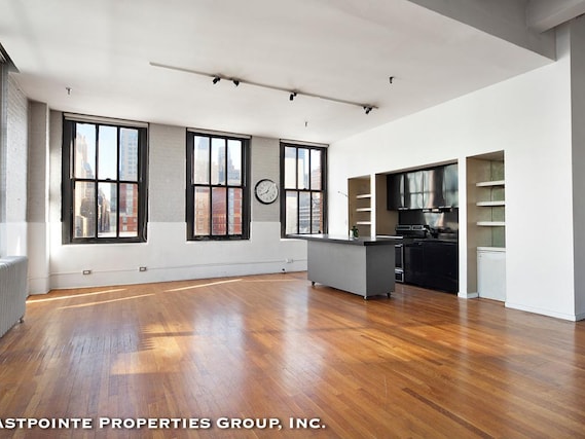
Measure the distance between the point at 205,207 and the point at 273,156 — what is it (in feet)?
6.53

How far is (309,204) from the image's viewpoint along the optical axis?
885cm

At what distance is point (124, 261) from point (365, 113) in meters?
5.24

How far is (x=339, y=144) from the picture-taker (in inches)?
337

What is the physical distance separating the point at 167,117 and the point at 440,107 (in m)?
4.85

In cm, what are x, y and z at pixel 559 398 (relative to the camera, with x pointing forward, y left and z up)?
(230, -174, -116)

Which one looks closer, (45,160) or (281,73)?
(281,73)

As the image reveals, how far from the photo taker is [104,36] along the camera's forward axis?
377cm

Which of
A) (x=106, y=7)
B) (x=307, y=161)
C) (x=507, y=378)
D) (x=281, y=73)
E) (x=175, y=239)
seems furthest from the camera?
(x=307, y=161)

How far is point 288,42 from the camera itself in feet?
12.8

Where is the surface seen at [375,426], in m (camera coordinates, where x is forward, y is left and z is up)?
(2.00, -0.47, -1.17)

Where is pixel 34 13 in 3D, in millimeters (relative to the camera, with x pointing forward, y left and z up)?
(3366, 2428, 1936)

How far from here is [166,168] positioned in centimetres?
710

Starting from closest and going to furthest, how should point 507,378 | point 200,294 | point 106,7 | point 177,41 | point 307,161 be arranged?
1. point 507,378
2. point 106,7
3. point 177,41
4. point 200,294
5. point 307,161

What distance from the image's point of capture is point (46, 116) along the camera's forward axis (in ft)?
19.3

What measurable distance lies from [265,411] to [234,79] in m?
4.11

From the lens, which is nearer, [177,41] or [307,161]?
[177,41]

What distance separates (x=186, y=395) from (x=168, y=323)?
191 centimetres

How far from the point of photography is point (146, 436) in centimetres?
191

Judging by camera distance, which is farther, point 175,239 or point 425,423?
point 175,239

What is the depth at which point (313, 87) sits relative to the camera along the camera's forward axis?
525 cm

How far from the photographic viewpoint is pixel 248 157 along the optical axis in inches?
316

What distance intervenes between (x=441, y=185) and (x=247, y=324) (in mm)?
4136
